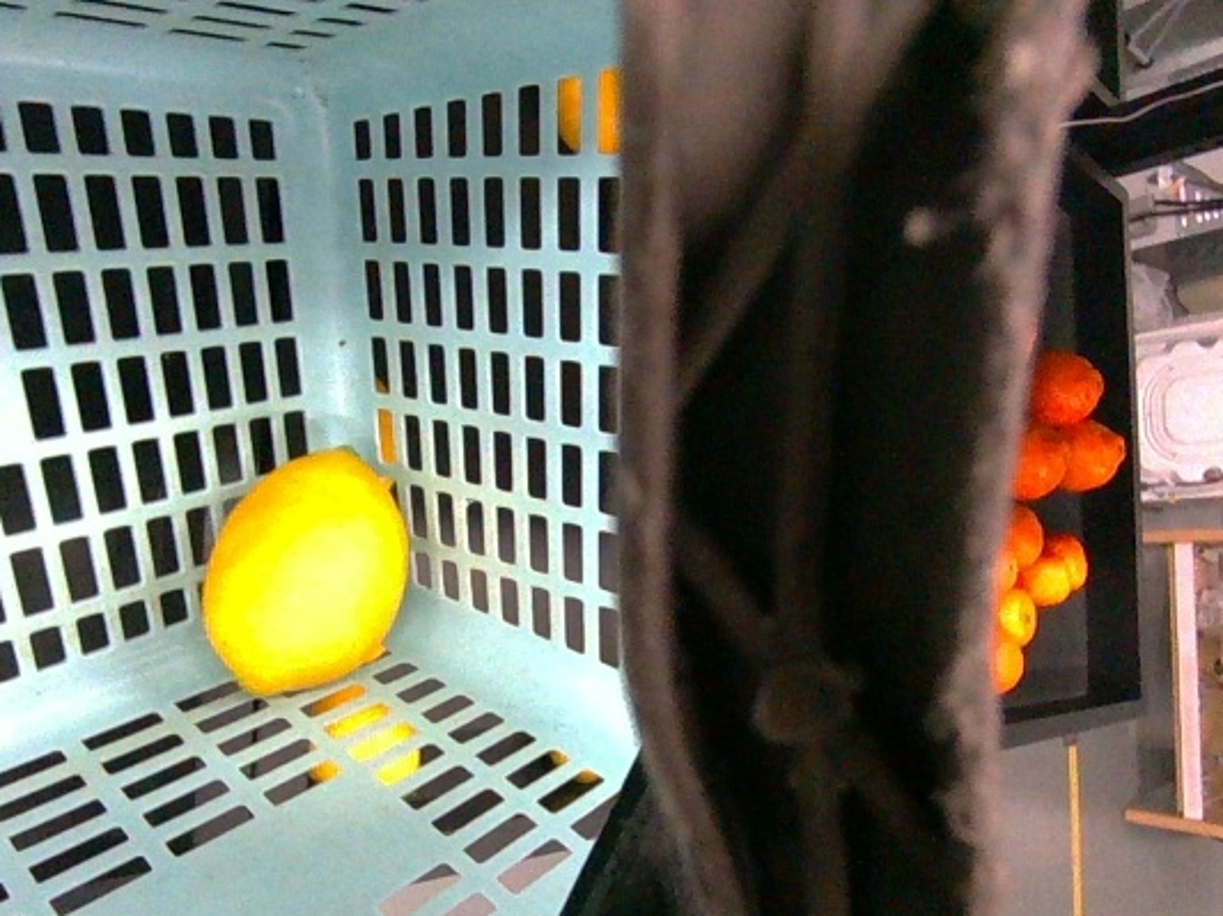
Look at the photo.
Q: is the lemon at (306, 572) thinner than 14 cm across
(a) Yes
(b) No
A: (a)
